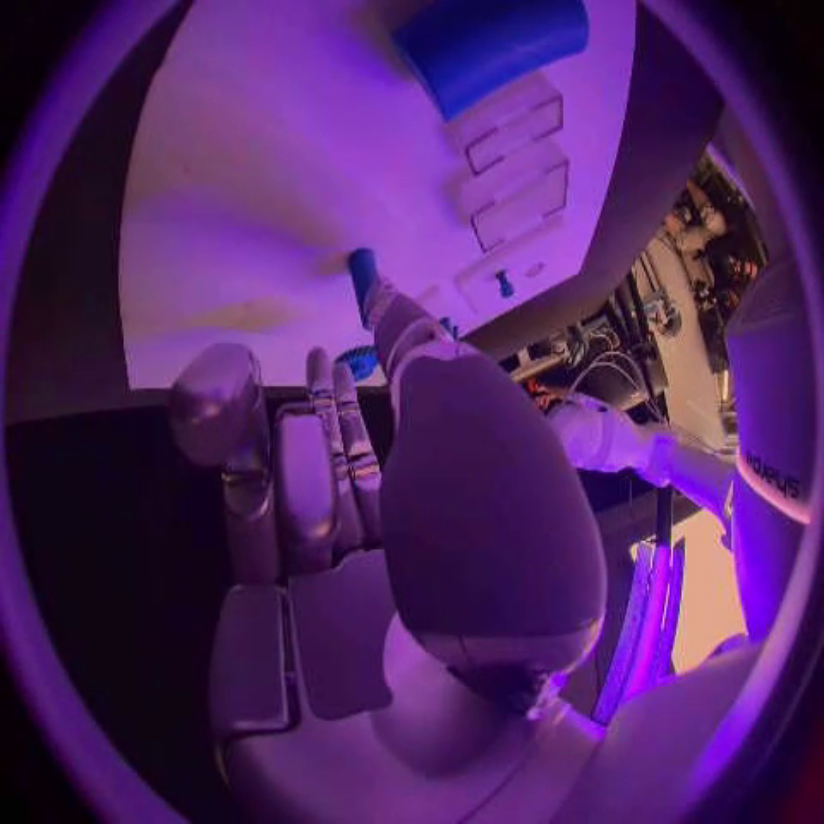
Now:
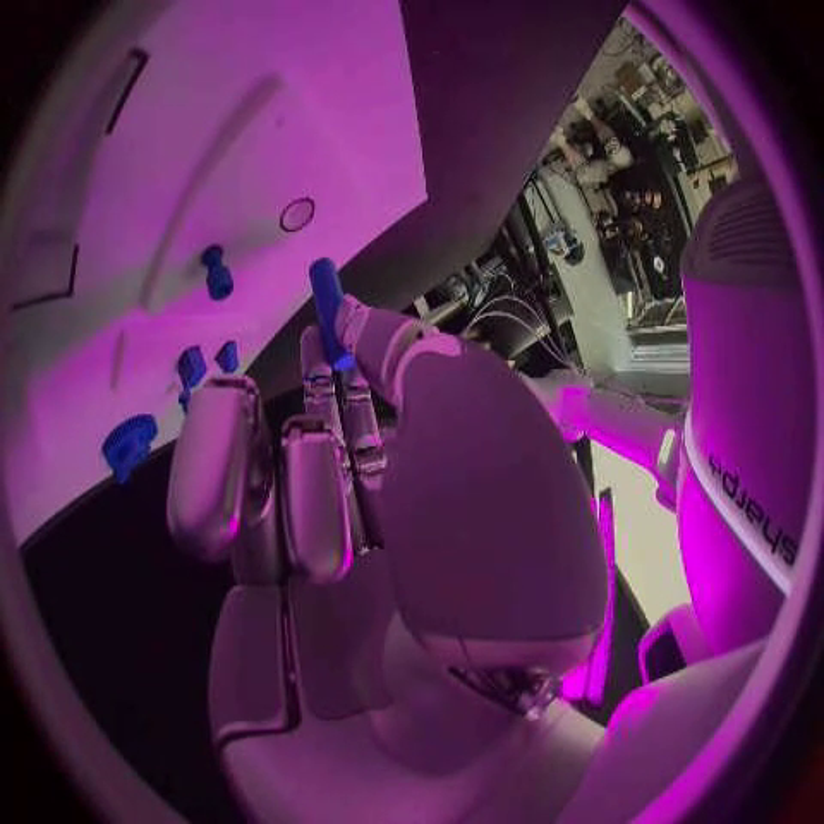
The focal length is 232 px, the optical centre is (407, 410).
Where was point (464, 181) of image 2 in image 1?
[598, 261]
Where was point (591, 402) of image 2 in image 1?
[676, 449]
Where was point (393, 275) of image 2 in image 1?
[538, 316]
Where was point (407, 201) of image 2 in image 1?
[569, 270]
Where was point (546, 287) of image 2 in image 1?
[646, 350]
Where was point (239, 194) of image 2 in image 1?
[525, 249]
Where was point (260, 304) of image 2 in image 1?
[483, 307]
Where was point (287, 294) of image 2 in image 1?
[494, 307]
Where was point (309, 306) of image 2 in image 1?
[492, 321]
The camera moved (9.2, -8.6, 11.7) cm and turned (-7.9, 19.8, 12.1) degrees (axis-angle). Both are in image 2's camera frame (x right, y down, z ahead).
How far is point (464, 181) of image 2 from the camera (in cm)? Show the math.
Same point in image 1: (598, 261)
Lens distortion: too large to triangulate
Estimated depth ≈ 18.9 cm
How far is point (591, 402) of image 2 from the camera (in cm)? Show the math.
Same point in image 1: (676, 449)
Lens distortion: too large to triangulate
Estimated depth ≈ 37.6 cm
